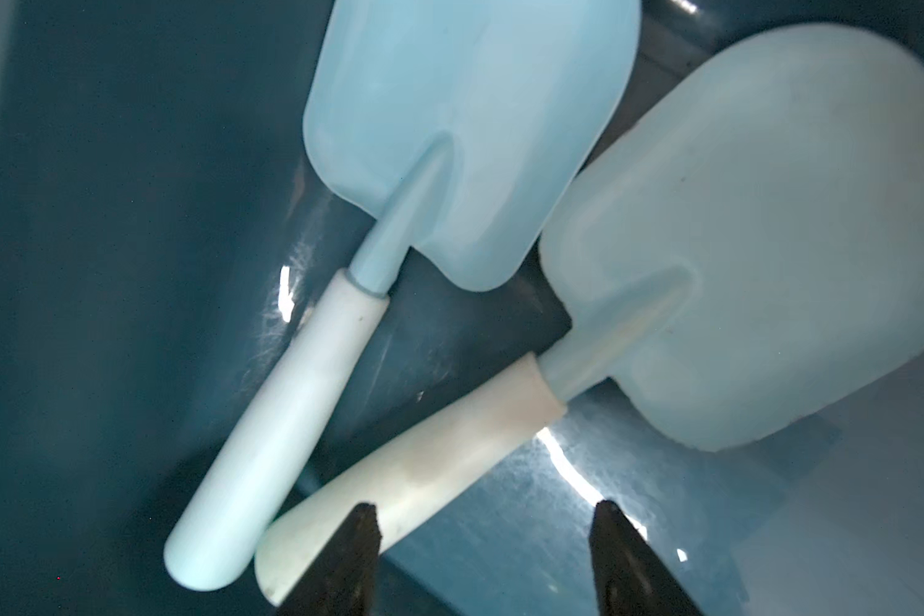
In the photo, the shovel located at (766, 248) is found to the right of the gripper.
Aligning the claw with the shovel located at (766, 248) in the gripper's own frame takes 0.064 m right and 0.053 m up.
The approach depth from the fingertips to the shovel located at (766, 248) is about 0.029 m.
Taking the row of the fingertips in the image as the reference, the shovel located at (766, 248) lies above it.
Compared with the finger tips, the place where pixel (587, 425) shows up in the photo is higher.
